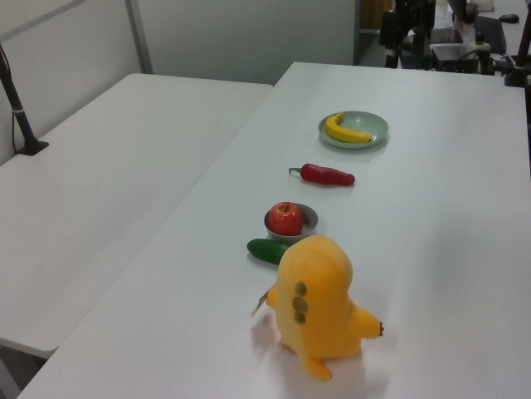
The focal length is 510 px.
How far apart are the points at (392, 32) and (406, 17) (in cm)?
4.4
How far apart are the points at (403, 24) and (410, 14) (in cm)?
2.1
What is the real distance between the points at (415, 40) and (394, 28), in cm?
12.3
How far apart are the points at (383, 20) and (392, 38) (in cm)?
3.5
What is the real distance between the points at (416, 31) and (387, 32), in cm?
12.0
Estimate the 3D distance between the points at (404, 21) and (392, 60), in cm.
6.9
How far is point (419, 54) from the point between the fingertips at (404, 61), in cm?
4.4
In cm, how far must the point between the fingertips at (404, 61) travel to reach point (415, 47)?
4.6
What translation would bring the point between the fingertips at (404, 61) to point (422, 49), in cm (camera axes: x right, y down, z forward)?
3.9, -2.6, 1.2
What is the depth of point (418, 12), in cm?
91.4
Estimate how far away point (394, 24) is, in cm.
87.4
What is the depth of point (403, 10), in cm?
88.4
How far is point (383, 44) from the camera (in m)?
0.899
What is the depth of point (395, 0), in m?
0.888
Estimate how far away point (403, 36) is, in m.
0.905
